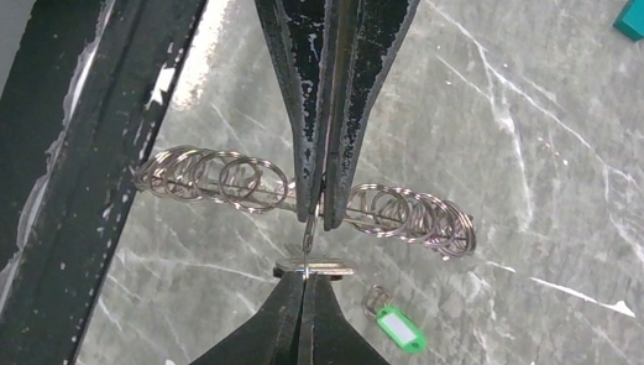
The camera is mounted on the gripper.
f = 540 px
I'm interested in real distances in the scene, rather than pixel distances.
Could you work out the distance between the spot at x=586, y=11 and the spot at x=250, y=234? Tell me briefly.
Close to 33.5 cm.
Could you work out the distance between the spot at x=575, y=344 and the spot at x=472, y=295? Tell me briefly.
Close to 10.2 cm.
Could you work out the distance between the spot at x=397, y=338 and the spot at x=577, y=170? Tell me briefly.
Close to 20.8 cm.
Range to the spot at x=586, y=11? Tell me briefly.
I'd estimate 45.3 cm.
What's the camera depth reading for the spot at x=397, y=338? Tell me briefly.
Approximately 43.7 cm.
